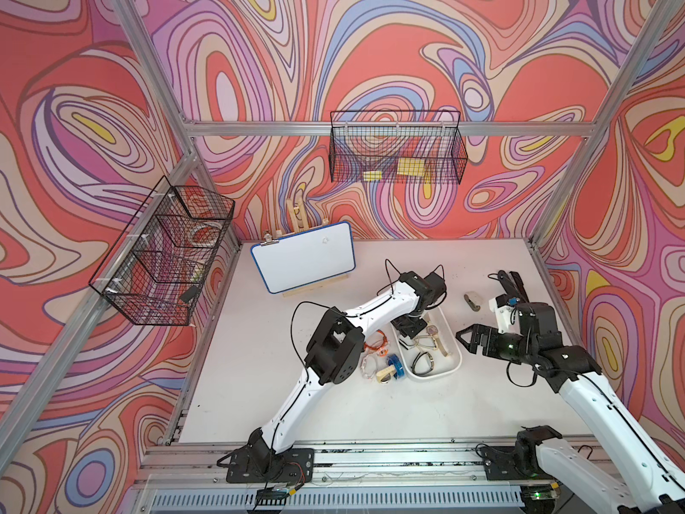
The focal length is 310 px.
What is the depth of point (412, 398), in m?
0.859
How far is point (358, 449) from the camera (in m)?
0.786
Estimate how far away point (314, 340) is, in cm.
61.3
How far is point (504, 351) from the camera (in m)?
0.675
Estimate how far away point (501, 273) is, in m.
1.088
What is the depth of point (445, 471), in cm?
74.6
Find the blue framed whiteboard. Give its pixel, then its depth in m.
(299, 258), 0.913 m
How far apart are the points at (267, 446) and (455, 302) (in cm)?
68.6
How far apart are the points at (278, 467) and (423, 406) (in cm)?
38.3
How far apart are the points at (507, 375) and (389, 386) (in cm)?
32.9
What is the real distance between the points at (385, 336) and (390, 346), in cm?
3.8
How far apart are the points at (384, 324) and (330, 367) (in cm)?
13.8
